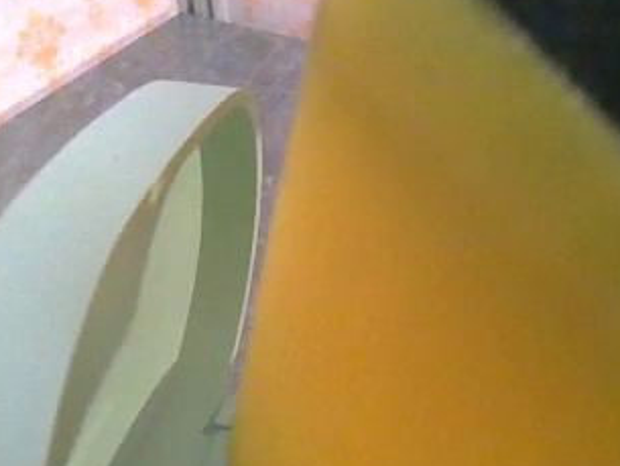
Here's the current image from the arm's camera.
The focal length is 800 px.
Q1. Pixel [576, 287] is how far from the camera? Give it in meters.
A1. 0.029

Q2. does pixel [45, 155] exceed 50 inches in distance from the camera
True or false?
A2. False

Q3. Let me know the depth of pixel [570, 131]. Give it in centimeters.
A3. 2.7

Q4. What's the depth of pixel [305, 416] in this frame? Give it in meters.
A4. 0.040

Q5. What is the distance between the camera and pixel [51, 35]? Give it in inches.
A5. 29.7

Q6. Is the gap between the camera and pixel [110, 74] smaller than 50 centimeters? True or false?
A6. False

